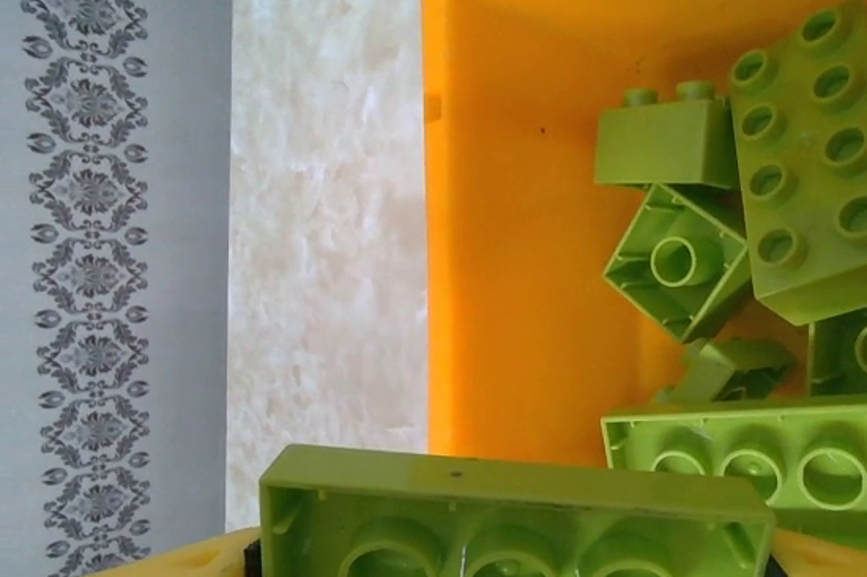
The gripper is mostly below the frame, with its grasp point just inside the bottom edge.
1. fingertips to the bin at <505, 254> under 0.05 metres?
No.
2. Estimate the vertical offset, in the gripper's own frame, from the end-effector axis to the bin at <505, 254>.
0.021 metres up.
